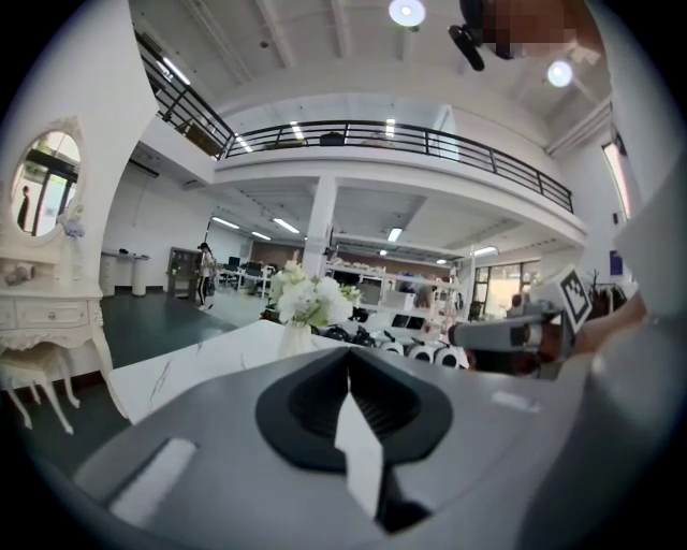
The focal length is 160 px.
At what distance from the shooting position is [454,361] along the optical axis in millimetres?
1507

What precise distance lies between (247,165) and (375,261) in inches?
217.08

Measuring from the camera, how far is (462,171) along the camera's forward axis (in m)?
1.741

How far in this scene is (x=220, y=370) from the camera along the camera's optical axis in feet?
1.111

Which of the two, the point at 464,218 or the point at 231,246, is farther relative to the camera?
the point at 231,246

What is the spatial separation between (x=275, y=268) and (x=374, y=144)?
17.202ft

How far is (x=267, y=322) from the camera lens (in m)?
0.751

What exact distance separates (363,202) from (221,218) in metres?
5.021

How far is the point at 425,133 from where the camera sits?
2090mm

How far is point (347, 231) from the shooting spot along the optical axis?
5.291m

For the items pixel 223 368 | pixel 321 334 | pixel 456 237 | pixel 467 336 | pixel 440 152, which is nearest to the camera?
pixel 467 336

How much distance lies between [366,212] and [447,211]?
5.757ft

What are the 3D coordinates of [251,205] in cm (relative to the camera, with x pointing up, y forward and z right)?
(169.4, 377.9, -248.8)

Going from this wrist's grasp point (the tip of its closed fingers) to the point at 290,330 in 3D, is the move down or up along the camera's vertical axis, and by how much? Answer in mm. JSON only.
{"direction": "down", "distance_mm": 59}

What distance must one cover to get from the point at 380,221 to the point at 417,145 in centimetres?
208.9

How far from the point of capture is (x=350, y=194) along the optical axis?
3014mm

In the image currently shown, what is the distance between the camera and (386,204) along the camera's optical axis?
3.139 m

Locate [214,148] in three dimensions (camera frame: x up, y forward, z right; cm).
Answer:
(250.8, 232.5, -272.7)

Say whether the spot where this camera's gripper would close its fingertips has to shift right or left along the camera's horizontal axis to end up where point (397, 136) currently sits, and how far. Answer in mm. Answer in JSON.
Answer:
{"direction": "right", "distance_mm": 879}

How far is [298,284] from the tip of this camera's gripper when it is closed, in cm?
17.5

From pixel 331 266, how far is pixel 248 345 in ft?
5.211

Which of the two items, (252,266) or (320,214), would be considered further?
(252,266)

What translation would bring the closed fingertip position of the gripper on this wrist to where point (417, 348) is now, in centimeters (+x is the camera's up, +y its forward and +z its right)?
(-83.9, 152.7, 79.5)

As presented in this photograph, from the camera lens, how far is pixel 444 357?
1573 mm

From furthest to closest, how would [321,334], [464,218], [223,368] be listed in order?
[464,218] → [321,334] → [223,368]

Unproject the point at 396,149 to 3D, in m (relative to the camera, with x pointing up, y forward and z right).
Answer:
(1.901, 2.166, 0.805)

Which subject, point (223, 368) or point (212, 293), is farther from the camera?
point (212, 293)
